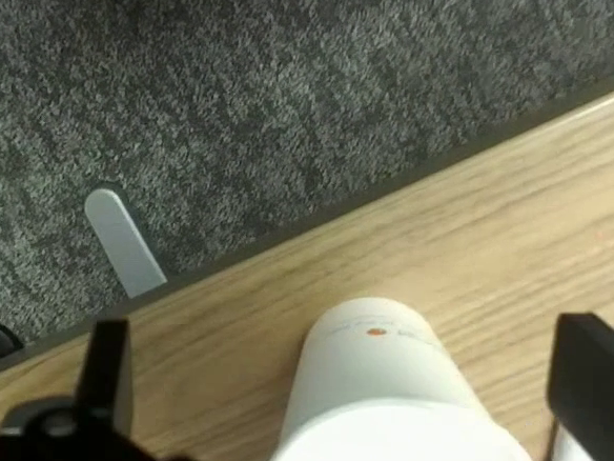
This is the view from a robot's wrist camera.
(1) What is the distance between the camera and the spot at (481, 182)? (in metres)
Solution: From the lens, the spot at (481, 182) is about 0.329 m away.
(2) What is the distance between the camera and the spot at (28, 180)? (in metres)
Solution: From the lens, the spot at (28, 180) is about 1.117 m away.
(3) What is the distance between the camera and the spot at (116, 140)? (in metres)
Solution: From the lens, the spot at (116, 140) is about 1.097 m away.
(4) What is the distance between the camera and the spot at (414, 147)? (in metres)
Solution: From the lens, the spot at (414, 147) is about 1.102 m away.
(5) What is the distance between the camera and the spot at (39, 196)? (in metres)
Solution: From the lens, the spot at (39, 196) is about 1.125 m away.
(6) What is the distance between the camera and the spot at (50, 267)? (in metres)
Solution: From the lens, the spot at (50, 267) is about 1.160 m away.
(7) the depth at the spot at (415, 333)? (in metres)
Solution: The spot at (415, 333) is at a depth of 0.293 m.
